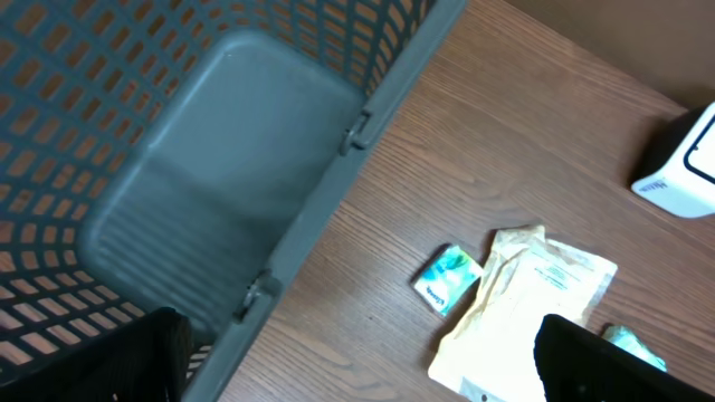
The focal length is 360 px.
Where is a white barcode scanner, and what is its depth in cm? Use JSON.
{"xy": [676, 172], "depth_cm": 42.4}
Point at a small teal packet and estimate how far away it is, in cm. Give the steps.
Pixel: (448, 277)
Edge pixels: (427, 301), (468, 255)
Apparent size = √((468 - 427)² + (301 - 255)²) = 62 px
Actual size ≈ 7.4 cm
Depth = focal length × actual size / apparent size = 360 × 7.4 / 62 = 43.0 cm
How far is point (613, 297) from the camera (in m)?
0.460
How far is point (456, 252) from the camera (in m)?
0.439
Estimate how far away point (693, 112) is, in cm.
44.1
